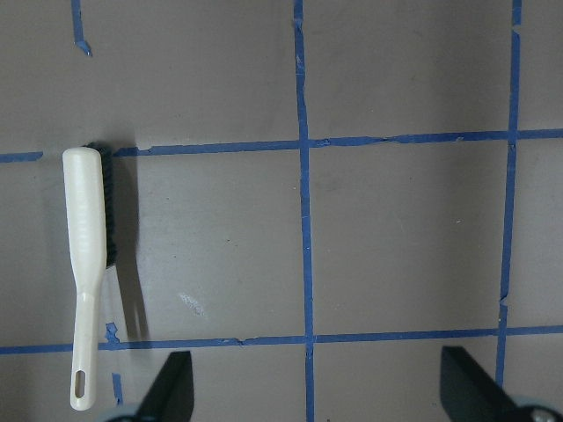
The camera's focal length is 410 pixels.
Q1. Distance the end effector must still advance to draw level with the brush handle near <84, 346>?
A1. 25.5 centimetres

Q2. What lateral correction lines the TCP up with the brush handle near <84, 346>?
A2. 22.0 centimetres left

